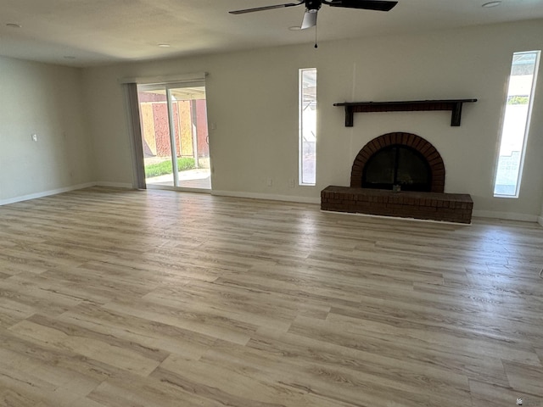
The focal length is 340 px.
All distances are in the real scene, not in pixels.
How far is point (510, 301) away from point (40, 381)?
3036mm

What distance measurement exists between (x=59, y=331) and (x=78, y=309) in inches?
11.1

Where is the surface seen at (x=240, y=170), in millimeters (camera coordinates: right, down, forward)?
(-553, -598, 6047)

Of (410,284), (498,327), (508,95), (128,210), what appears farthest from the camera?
(128,210)

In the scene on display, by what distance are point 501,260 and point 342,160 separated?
8.61 feet

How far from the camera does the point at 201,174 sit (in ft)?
21.7

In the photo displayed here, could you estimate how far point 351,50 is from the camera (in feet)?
16.1

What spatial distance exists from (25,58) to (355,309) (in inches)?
265

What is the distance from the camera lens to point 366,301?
98.4 inches

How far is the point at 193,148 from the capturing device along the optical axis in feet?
21.5

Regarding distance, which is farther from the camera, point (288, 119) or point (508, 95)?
point (288, 119)

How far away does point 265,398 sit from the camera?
5.32 feet

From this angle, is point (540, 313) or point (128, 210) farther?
point (128, 210)

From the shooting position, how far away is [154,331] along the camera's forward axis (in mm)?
2176

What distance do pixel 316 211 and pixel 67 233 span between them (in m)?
3.33

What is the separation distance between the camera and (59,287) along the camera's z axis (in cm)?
280

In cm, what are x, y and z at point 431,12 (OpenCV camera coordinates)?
(172, -206, 365)

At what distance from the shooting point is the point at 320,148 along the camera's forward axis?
17.6ft

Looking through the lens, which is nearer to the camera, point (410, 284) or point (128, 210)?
point (410, 284)

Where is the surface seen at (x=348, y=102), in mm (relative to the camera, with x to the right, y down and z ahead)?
(1146, -1513, 5055)

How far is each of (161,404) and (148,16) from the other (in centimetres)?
367

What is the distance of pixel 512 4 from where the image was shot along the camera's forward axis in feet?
11.3

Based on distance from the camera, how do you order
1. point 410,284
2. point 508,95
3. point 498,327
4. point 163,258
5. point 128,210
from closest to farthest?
point 498,327
point 410,284
point 163,258
point 508,95
point 128,210
